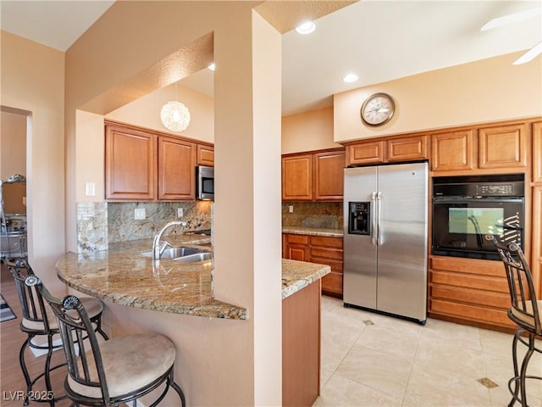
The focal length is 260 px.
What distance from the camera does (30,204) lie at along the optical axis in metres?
2.17

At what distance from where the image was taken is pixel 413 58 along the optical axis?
8.36 feet

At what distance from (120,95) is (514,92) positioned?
3.46 m

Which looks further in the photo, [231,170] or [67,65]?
[67,65]

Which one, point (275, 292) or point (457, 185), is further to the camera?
point (457, 185)

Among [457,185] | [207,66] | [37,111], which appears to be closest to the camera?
[207,66]

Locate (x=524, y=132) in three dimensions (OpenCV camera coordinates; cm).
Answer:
(244, -68, 246)

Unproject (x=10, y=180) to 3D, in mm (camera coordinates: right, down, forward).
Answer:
(-5360, -479, 5273)

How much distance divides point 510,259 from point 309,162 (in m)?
2.73

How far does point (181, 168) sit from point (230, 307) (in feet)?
8.14

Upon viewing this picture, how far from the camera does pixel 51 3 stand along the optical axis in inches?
70.9

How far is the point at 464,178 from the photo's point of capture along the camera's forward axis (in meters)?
2.74

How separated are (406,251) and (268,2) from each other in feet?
9.25

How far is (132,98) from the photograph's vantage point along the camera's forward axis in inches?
74.9

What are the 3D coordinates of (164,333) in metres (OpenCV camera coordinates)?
(-0.58, 0.71, 1.39)

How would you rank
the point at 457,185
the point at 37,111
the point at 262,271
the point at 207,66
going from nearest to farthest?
the point at 262,271, the point at 207,66, the point at 37,111, the point at 457,185

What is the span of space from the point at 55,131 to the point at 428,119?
3.67 meters

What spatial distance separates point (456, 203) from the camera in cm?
276

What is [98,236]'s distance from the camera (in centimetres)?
230

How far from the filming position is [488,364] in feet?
6.90

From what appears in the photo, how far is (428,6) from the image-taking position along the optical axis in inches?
72.5

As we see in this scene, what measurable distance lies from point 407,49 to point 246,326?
8.95 ft

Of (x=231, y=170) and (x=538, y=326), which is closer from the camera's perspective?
(x=231, y=170)
